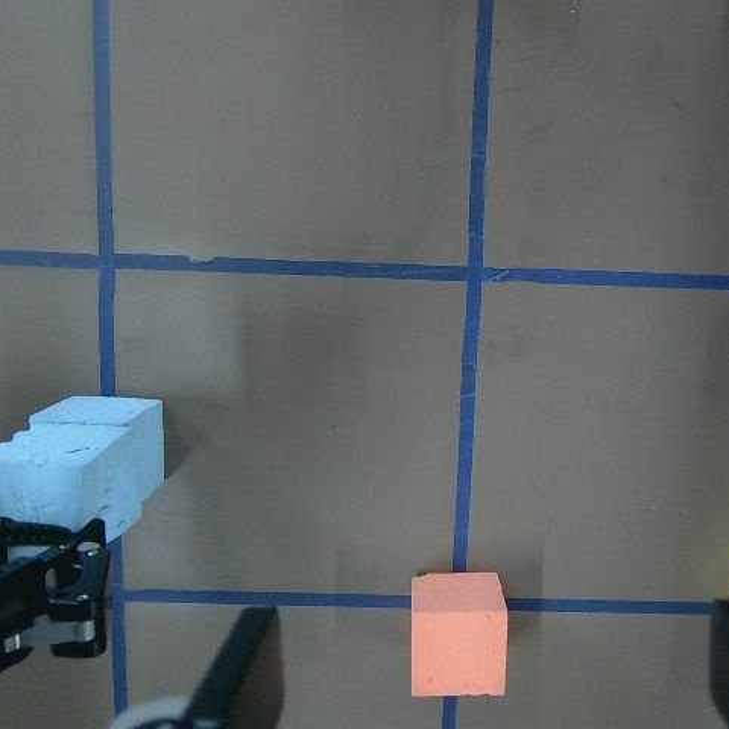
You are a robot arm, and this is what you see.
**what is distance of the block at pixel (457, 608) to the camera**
463 mm

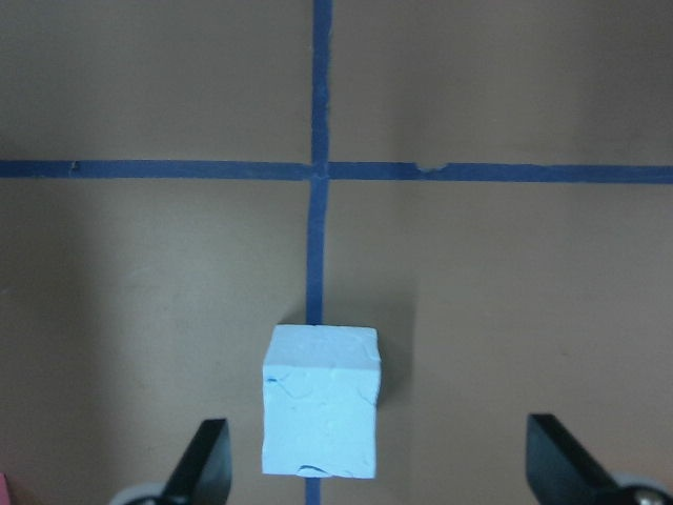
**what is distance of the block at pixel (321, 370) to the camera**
240 mm

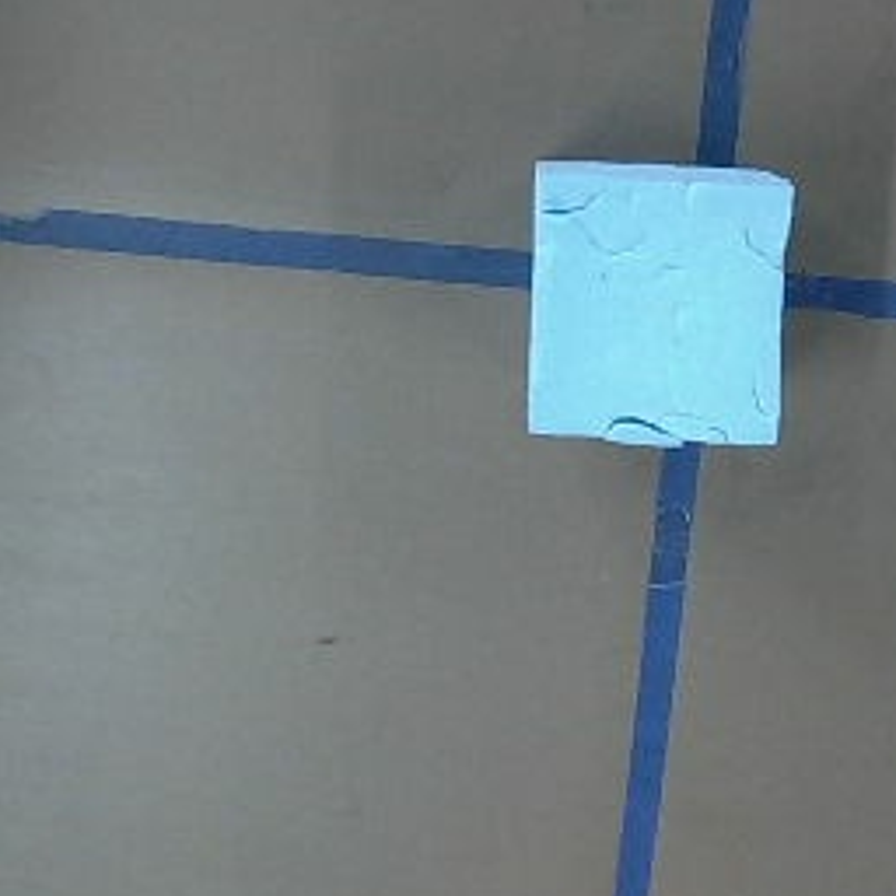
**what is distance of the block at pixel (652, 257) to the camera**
368 mm

